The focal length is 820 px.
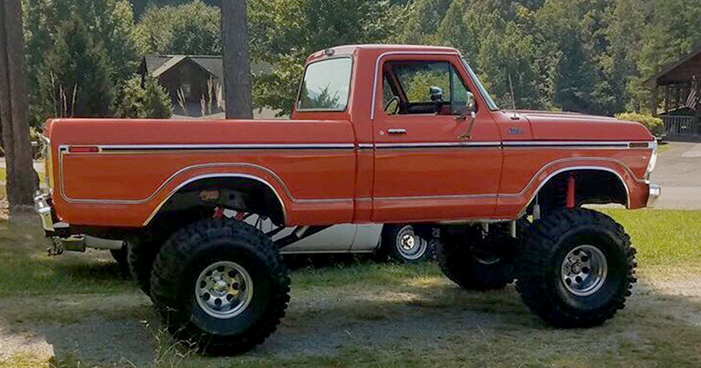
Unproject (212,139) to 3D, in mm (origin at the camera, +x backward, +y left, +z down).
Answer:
(-5918, 997, -318)

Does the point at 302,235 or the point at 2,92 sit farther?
the point at 2,92

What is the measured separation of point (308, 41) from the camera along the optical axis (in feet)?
124

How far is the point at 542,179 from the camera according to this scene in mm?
6812

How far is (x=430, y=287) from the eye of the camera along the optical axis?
28.7 ft

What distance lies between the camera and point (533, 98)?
2862 inches

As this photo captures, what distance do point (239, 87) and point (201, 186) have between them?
5.80m

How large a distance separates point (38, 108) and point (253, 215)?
3344 centimetres

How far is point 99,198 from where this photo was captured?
5715 mm

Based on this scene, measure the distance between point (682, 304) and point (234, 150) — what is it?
4.65 m

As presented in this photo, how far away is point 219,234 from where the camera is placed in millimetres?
6023

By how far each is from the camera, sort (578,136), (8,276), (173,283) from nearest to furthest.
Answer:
(173,283) → (578,136) → (8,276)

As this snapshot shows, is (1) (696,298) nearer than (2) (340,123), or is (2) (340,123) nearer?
(2) (340,123)

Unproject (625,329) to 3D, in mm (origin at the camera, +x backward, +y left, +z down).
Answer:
(-6895, -2310, 1225)

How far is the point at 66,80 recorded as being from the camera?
34.5m

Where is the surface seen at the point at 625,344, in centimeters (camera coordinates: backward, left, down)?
(-642, -215, 125)

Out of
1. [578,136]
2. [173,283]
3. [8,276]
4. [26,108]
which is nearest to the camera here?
[173,283]

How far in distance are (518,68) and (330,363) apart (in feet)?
242

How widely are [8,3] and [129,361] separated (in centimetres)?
987

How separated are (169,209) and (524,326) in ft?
10.3

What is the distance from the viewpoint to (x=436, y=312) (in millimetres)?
7582

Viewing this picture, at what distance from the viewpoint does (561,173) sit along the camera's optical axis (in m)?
7.01
